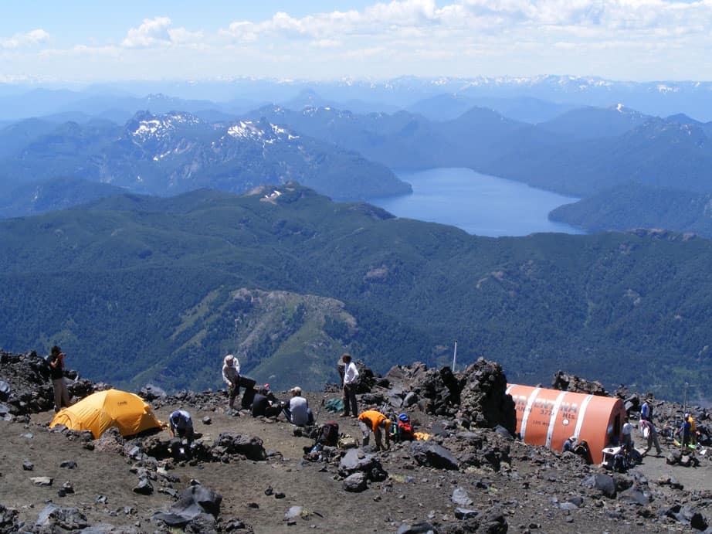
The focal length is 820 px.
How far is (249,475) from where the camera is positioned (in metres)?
23.1

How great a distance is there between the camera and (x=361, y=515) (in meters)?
20.7

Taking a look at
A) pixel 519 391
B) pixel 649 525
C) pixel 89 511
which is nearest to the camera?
pixel 89 511

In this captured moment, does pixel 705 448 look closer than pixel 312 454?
No

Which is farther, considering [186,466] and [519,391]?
[519,391]

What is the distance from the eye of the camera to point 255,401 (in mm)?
30484

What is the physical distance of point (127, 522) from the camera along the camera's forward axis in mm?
18234

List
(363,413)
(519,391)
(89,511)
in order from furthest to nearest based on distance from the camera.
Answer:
1. (519,391)
2. (363,413)
3. (89,511)

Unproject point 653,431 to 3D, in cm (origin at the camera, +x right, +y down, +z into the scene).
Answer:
(1306, 722, 3619)

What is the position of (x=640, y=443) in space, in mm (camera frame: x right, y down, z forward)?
(13218, 8214, 38312)

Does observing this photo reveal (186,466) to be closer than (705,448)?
Yes

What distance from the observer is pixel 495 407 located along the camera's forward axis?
34906 millimetres

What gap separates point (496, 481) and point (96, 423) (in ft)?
40.9

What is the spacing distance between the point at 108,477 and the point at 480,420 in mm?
16809

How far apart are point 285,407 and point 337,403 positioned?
398 cm

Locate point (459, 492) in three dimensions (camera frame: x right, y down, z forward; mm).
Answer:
(2776, 6027, 22047)

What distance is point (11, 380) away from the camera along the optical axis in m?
30.9

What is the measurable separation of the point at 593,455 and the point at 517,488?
38.3ft

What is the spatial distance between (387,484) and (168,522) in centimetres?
653

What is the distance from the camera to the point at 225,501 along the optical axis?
69.1ft

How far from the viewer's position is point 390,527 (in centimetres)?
1991

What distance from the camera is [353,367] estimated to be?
30.4m

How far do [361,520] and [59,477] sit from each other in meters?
7.78
